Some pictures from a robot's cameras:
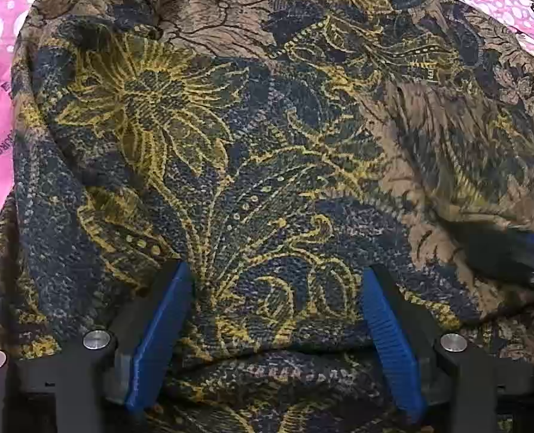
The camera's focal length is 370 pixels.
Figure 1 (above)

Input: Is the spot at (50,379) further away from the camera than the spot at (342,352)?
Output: no
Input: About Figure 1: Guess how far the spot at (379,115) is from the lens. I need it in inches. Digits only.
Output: 6.8
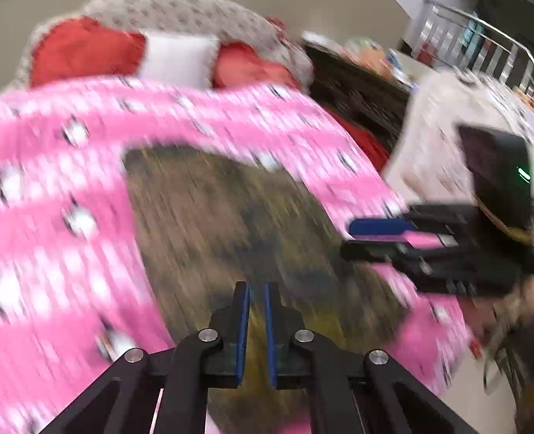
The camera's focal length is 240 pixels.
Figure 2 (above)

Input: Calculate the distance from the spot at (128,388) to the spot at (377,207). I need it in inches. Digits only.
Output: 17.6
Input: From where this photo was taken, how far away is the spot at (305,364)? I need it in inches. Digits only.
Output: 2.7
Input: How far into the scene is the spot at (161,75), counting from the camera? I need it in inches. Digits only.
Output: 23.8
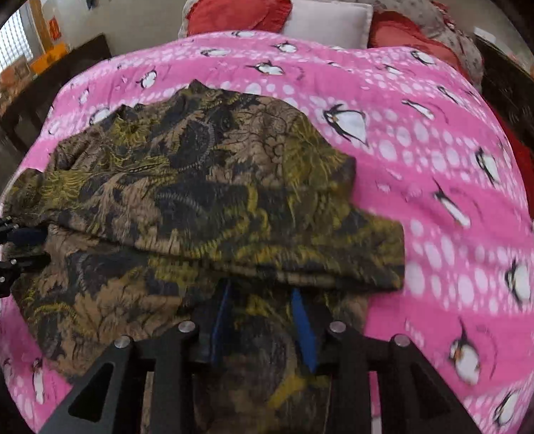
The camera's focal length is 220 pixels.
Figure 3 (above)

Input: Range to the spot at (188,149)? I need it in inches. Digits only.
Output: 6.5
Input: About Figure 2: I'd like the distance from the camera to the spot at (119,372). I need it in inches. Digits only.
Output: 2.1
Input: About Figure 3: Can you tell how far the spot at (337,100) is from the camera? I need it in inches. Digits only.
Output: 7.8
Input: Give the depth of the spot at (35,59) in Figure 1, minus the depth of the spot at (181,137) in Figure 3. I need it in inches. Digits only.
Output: -2.1
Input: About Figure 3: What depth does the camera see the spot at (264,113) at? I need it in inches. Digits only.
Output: 7.0
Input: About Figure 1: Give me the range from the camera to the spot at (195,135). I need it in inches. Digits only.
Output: 5.8
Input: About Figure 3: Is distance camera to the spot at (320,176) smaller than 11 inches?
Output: yes
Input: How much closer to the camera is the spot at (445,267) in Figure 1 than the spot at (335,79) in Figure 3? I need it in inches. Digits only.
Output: 2.7
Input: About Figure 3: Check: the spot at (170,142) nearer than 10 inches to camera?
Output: yes
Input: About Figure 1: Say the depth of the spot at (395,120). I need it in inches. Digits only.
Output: 6.8
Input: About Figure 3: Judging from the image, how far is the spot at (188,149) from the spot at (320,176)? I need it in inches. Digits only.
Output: 4.2
